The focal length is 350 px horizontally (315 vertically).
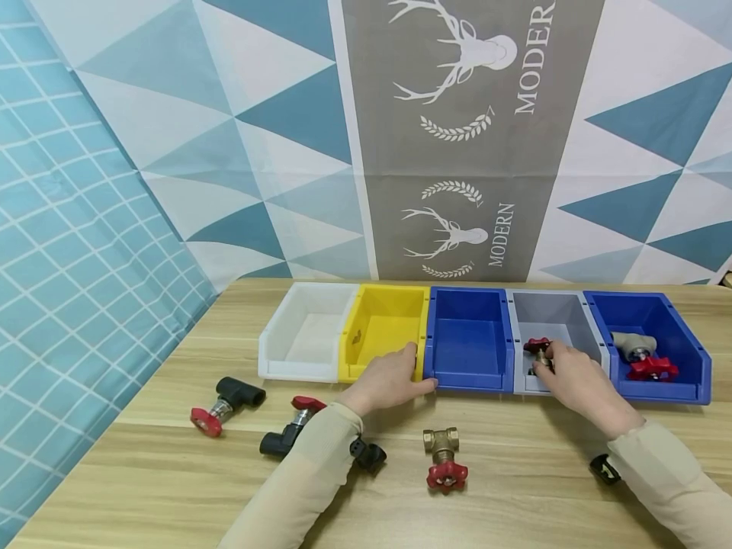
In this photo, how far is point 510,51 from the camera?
0.41 metres

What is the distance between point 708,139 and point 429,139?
38.9 cm

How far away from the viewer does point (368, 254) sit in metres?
0.70

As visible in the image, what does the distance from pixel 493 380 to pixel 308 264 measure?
0.44 m

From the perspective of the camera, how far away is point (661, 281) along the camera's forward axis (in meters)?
0.61

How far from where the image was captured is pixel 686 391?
0.41 m

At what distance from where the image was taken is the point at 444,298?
59.0cm

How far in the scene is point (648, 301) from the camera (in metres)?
0.52

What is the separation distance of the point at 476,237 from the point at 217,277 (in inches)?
21.09

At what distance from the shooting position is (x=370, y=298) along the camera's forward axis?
2.036ft

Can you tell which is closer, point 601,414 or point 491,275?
point 601,414

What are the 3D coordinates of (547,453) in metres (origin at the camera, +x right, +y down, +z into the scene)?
(0.222, 0.245, 0.408)

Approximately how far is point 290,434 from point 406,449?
0.472 ft

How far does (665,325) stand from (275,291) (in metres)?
0.70

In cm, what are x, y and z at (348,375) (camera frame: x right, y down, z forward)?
(-2.3, 15.9, 51.0)

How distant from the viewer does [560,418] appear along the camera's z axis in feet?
1.45

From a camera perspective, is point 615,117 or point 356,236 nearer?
point 615,117

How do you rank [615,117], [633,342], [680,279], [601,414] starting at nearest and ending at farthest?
[601,414]
[615,117]
[633,342]
[680,279]

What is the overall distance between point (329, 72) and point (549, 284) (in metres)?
0.55

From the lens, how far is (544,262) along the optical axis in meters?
0.63

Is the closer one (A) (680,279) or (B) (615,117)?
(B) (615,117)

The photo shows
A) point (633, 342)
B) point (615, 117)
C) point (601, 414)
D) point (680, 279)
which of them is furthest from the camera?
point (680, 279)

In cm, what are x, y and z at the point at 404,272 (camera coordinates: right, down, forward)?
(7.9, -0.6, 71.8)
